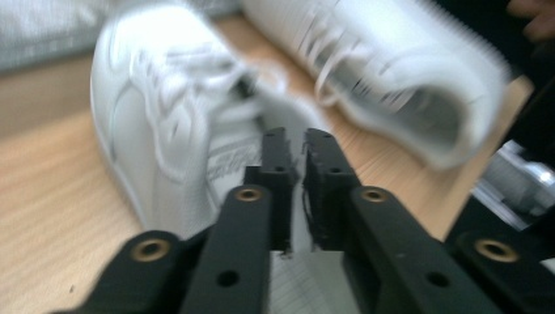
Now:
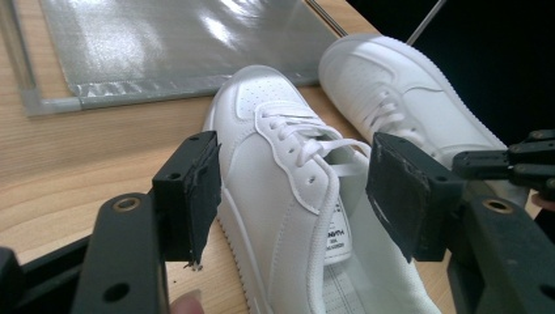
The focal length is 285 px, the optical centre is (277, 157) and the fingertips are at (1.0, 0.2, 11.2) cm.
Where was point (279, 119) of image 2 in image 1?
[158, 60]
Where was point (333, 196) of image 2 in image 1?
[195, 150]
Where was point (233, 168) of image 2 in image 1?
[112, 136]
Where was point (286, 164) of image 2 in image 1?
[155, 117]
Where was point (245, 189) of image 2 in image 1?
[130, 157]
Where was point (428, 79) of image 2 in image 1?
out of view
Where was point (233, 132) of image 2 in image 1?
[108, 89]
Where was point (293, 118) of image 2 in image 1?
[184, 56]
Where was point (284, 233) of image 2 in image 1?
[157, 214]
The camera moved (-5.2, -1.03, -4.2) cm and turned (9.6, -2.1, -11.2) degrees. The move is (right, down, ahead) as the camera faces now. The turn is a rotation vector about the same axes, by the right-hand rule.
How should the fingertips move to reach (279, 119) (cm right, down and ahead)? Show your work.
In image 1: (158, 60)
Lens distortion: small
Without the rotation = (158, 60) rotated by (-9.6, 2.1, 11.2) degrees = (190, 93)
Disparity in x = 190 − 279 = -89 px
Pixels from centre = 190 − 277 = -87 px
Depth = (focal length × move right − pixels from centre × move ahead) ÷ disparity = (285 × (-5.2) − (-87) × (-4.2)) ÷ (-89) = (-1482 − 365.4) ÷ (-89) = -1847.4 ÷ (-89) = 20.8 cm
Right of the camera = (x − centre x) × depth ÷ focal length = (279 − 277) × 20.8 ÷ 285 = 0.1 cm
Down from the camera = (y − centre y) × depth ÷ focal length = (119 − 157) × 20.8 ÷ 285 = -2.8 cm
Offset = (right, down, depth) − fingertips = (0.1, -2.8, 20.8) − (1.0, 0.2, 11.2) = (-0.9, -3.0, 9.6) cm
Between the fingers? no
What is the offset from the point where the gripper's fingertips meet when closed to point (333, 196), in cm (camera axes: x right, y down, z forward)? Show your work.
In image 1: (195, 150)
Lens distortion: small
Without the rotation = (195, 150) rotated by (-9.6, 2.1, 11.2) degrees = (204, 183)
Disparity in x = 204 − 333 = -129 px
Pixels from centre = 204 − 277 = -73 px
Depth = (focal length × move right − pixels from centre × move ahead) ÷ disparity = (285 × (-5.2) − (-73) × (-4.2)) ÷ (-129) = (-1482 − 306.6) ÷ (-129) = -1788.6 ÷ (-129) = 13.9 cm
Right of the camera = (x − centre x) × depth ÷ focal length = (333 − 277) × 13.9 ÷ 285 = 2.7 cm
Down from the camera = (y − centre y) × depth ÷ focal length = (196 − 157) × 13.9 ÷ 285 = 1.9 cm
Offset = (right, down, depth) − fingertips = (2.7, 1.9, 13.9) − (1.0, 0.2, 11.2) = (1.7, 1.7, 2.7) cm
Between the fingers? no
